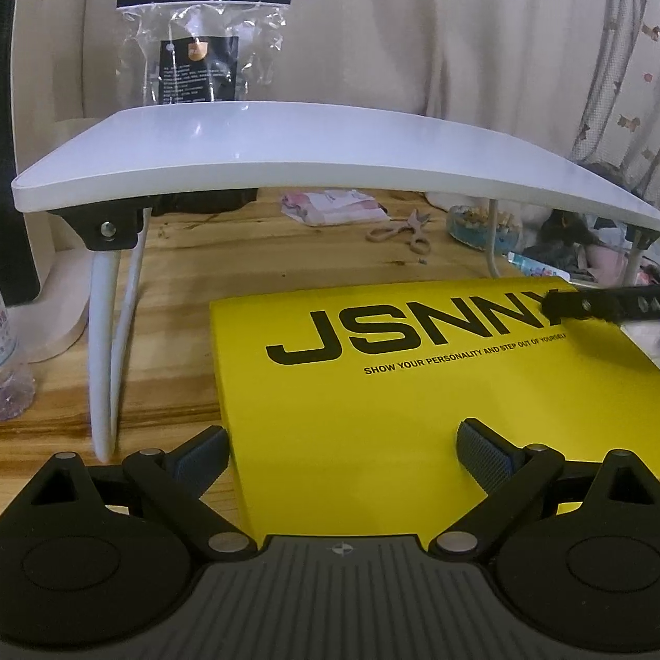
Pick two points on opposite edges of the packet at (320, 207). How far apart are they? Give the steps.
Actual size ≈ 17.4 cm
Edge pixels: (281, 210), (380, 205)
Apparent size = √((380 − 281)² + (210 − 205)²) = 99 px
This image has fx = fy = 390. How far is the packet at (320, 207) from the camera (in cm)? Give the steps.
Distance from the camera = focal length × actual size ÷ apparent size = 390 × 17.4 ÷ 99 = 68.5 cm
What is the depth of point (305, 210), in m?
0.618
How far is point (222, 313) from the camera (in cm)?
20.1
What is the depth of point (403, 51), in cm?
59.7
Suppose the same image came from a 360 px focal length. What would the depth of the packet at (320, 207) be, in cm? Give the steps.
Distance from the camera = focal length × actual size ÷ apparent size = 360 × 17.4 ÷ 99 = 63.3 cm
